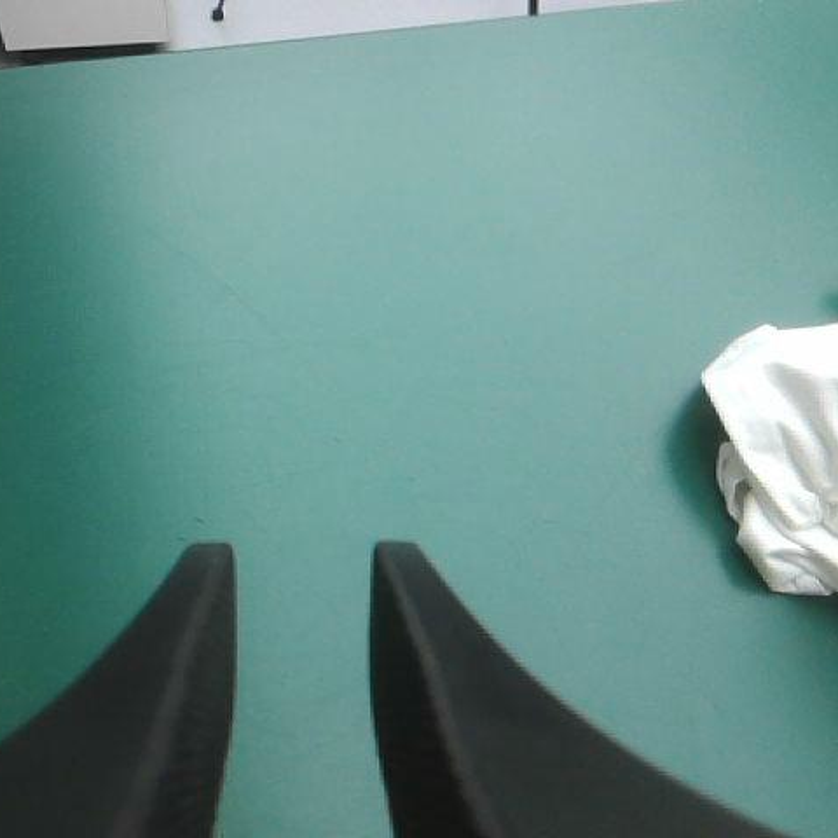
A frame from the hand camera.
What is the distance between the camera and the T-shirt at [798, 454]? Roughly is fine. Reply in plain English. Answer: Roughly 43 cm.
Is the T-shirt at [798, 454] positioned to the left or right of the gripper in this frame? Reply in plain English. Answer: right
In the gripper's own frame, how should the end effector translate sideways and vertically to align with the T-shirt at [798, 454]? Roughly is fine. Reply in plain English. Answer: Move the gripper 25 cm to the right and 12 cm down.
